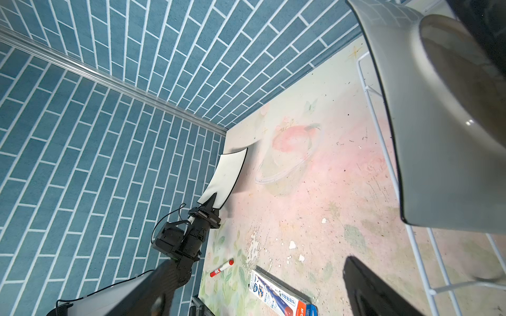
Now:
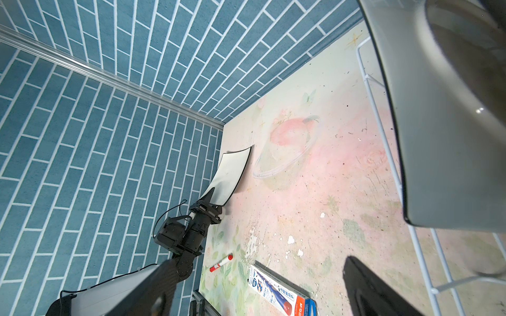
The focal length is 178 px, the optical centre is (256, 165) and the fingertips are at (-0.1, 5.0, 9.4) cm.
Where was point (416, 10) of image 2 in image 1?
[411, 30]
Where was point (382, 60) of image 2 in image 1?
[380, 74]
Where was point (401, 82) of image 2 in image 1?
[398, 94]
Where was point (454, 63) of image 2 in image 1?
[444, 78]
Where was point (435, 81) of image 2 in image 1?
[428, 94]
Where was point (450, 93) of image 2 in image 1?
[441, 105]
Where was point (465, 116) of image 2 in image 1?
[456, 126]
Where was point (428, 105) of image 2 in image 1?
[422, 115]
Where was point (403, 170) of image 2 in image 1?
[400, 174]
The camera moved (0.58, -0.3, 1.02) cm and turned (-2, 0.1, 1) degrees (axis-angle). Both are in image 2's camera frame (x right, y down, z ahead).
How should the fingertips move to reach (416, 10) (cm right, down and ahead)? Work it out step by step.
In image 1: (411, 30)
Lens distortion: small
With the camera's turn undone = (411, 30) rotated by (2, -0.1, -1) degrees = (412, 17)
Parallax in y = 17 − 10 = 7 px, too small to triangulate
Estimated depth ≈ 13.3 cm
Right of the camera ≈ 11.8 cm
Down from the camera ≈ -10.9 cm
From the fingertips = (right, down, depth) − fingertips = (11.8, -10.9, 13.3) − (-0.1, 5.0, 9.4) = (11.9, -15.9, 3.9) cm
Between the fingers? no
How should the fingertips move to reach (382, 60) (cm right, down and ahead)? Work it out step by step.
In image 1: (380, 74)
Lens distortion: small
With the camera's turn undone = (380, 74) rotated by (2, -0.1, -1) degrees = (380, 64)
Parallax in y = 64 − 60 = 4 px, too small to triangulate
Estimated depth ≈ 11.6 cm
Right of the camera ≈ 8.1 cm
Down from the camera ≈ -6.4 cm
From the fingertips = (right, down, depth) − fingertips = (8.1, -6.4, 11.6) − (-0.1, 5.0, 9.4) = (8.2, -11.4, 2.2) cm
Between the fingers? no
